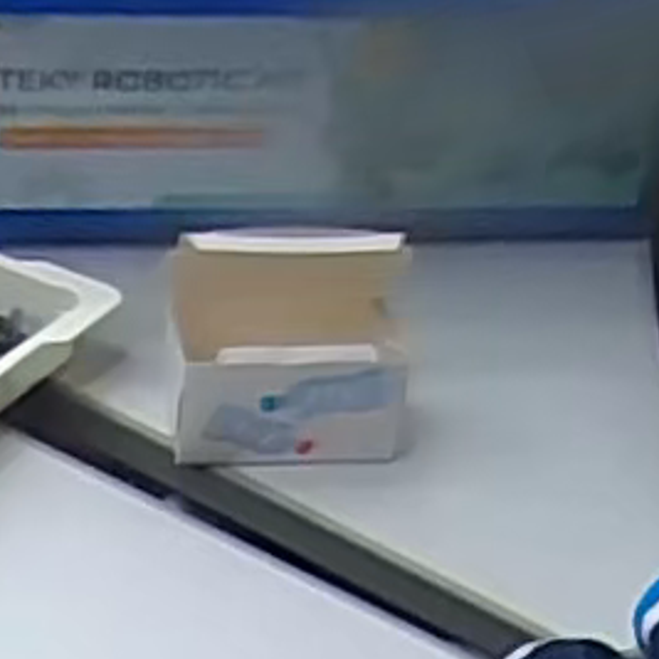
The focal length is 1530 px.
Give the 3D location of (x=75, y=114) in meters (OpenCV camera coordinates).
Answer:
(-0.113, -0.095, 0.687)

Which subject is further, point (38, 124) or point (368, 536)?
point (38, 124)

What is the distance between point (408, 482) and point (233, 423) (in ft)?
0.240

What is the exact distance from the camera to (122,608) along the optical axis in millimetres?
512

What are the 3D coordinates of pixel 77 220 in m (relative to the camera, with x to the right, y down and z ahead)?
(-0.118, -0.051, 0.720)

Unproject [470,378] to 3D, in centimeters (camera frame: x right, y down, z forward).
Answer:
(5.9, 2.1, 65.9)

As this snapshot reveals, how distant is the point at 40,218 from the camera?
71.5 centimetres

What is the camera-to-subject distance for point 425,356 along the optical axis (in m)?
0.671

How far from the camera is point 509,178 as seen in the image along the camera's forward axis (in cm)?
75.9

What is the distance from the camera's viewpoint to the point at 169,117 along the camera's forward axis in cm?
69.6

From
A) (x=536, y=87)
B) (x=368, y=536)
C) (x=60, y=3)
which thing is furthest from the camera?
(x=536, y=87)

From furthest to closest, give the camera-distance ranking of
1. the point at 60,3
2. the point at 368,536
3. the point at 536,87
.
the point at 536,87
the point at 60,3
the point at 368,536

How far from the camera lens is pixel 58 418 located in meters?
0.621

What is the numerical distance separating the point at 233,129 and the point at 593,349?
189 mm

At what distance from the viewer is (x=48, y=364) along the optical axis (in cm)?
61.9

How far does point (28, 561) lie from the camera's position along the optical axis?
51.0 centimetres

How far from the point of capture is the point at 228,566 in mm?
544

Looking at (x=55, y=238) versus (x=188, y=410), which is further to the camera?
(x=55, y=238)

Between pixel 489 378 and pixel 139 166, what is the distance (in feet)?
0.616

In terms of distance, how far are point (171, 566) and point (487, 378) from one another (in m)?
0.187

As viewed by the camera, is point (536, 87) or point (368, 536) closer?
point (368, 536)

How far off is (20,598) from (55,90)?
26.5cm

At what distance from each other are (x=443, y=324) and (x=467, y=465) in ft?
0.337
